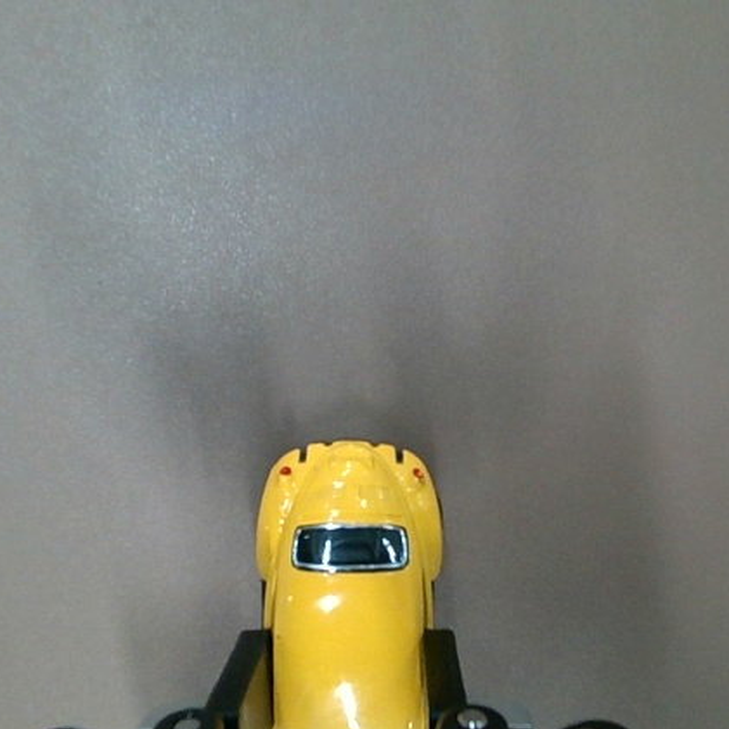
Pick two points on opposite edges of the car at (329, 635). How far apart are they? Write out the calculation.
Physical size ≈ 3.3 cm
Endpoints: (272, 635), (422, 636)
Apparent size = √((422 - 272)² + (636 - 635)²) = 150 px
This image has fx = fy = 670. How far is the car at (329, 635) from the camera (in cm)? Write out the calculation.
Distance from the camera = focal length · physical size / apparent size = 670 · 3.3 / 150 = 14.7 cm
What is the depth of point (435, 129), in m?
0.176
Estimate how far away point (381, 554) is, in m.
0.147
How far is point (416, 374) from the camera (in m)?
0.185
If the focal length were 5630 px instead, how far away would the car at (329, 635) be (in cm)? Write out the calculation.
Distance from the camera = focal length · physical size / apparent size = 5630 · 3.3 / 150 = 123.9 cm
